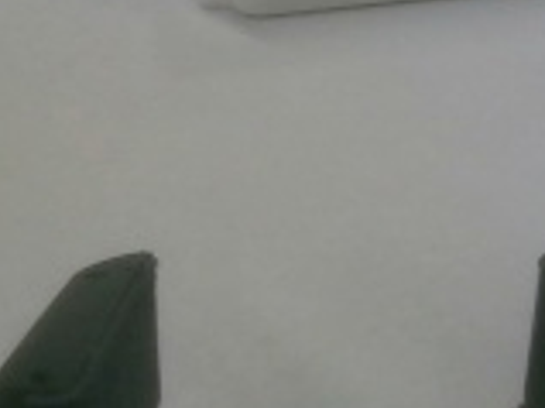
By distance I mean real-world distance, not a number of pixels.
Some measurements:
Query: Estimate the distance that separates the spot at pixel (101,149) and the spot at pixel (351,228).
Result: about 7.7 centimetres
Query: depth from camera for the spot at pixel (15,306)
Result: about 17.7 centimetres
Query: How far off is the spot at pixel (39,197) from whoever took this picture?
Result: about 20.2 centimetres
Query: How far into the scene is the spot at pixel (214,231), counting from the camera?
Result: about 19.1 centimetres
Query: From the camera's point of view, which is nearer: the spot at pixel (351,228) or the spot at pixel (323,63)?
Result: the spot at pixel (351,228)
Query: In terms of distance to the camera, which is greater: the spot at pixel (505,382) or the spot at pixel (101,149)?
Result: the spot at pixel (101,149)
